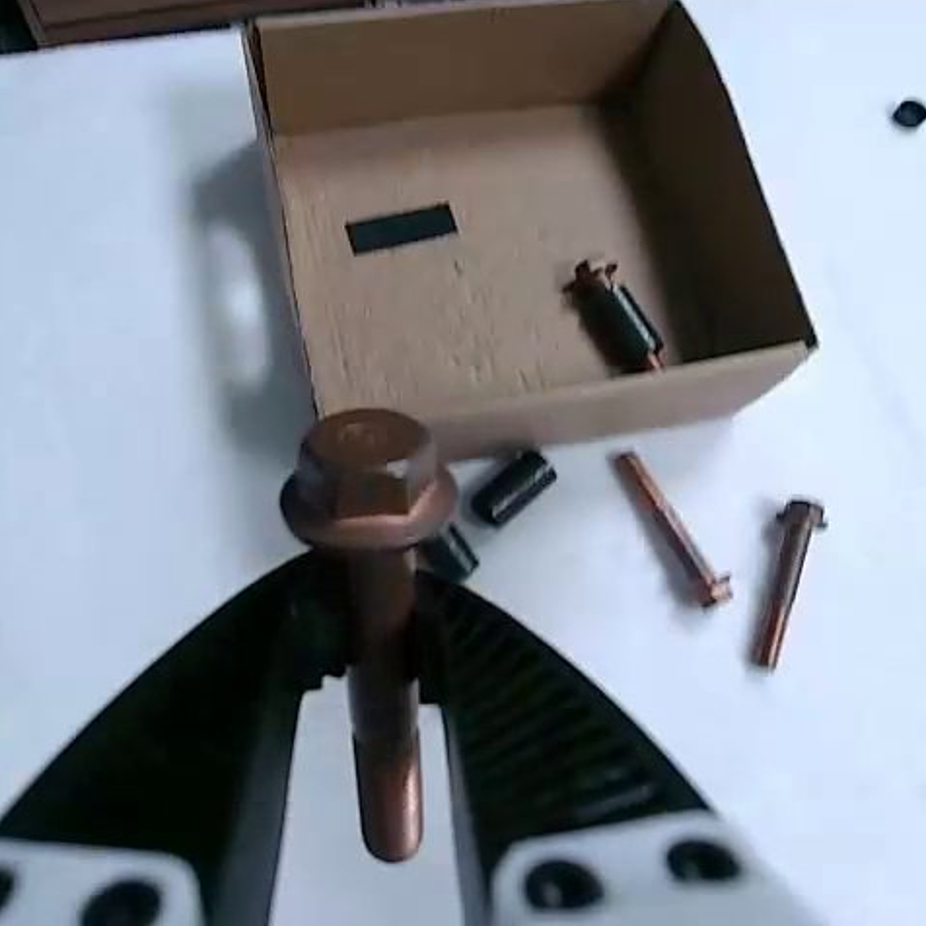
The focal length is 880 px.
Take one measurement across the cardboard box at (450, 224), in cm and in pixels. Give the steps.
True size ≈ 20.1 cm
Edge pixels: (286, 251), (753, 177)
Apparent size = √((753 - 286)² + (251 - 177)²) = 473 px
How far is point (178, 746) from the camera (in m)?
0.093
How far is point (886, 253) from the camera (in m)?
0.422
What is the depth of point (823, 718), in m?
0.343
